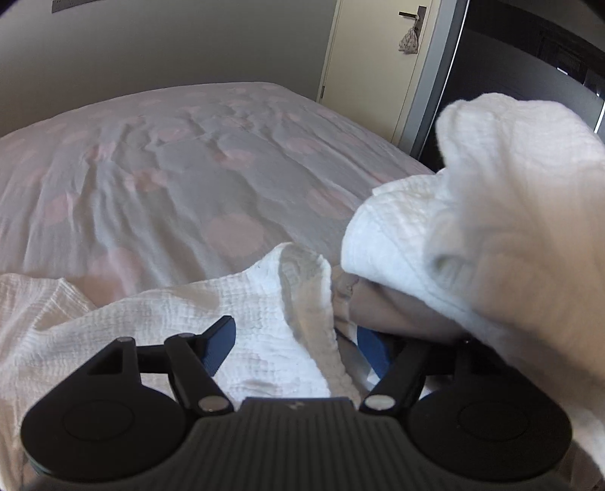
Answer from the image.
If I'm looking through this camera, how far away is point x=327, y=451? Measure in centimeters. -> 4.3 cm
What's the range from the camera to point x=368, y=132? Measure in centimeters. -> 68.5 cm
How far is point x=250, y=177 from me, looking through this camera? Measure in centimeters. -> 41.8 cm
